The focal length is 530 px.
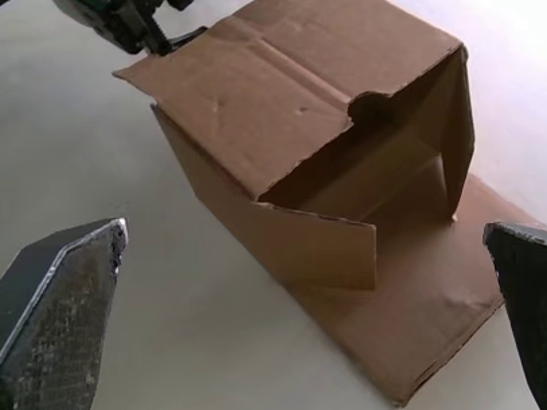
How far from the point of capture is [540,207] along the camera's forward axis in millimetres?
220

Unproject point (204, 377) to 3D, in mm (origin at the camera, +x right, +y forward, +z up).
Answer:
(-26, 207, -68)

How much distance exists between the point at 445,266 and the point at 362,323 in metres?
0.04

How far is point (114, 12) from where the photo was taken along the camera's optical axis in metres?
0.22

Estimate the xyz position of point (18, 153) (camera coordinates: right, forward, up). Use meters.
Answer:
(-0.144, 0.298, 0.029)

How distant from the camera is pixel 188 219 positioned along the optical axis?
0.25 m

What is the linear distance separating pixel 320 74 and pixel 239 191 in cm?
5.5

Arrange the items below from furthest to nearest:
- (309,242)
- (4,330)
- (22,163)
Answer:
1. (22,163)
2. (309,242)
3. (4,330)

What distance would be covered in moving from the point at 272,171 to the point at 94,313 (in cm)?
9.4

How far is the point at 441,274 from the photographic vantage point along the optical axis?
0.21 meters

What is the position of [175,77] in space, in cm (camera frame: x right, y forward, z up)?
(-3.8, 20.6, 5.0)

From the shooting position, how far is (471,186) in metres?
0.23

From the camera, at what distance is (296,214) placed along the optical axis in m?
0.17

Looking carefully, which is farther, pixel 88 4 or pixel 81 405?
pixel 88 4

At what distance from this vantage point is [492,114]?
0.830 ft

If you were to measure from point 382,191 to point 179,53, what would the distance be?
10.7 cm

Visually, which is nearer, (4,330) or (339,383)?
(4,330)

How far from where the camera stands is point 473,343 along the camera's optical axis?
19.5cm

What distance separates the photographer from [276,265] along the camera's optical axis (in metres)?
0.22

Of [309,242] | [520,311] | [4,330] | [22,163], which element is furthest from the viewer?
[22,163]

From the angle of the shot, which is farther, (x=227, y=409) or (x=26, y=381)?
(x=227, y=409)

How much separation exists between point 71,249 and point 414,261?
0.17m

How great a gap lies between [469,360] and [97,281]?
0.15 metres
